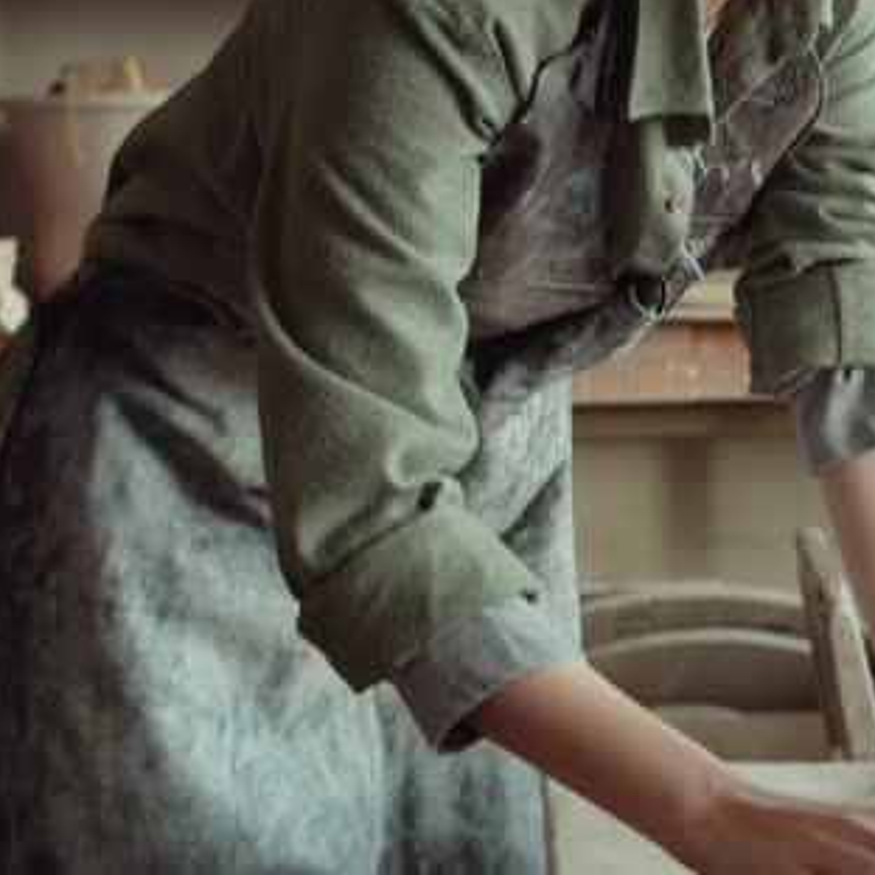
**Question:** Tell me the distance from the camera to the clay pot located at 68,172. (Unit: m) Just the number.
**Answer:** 2.91

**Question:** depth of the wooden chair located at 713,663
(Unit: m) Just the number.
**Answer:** 3.03

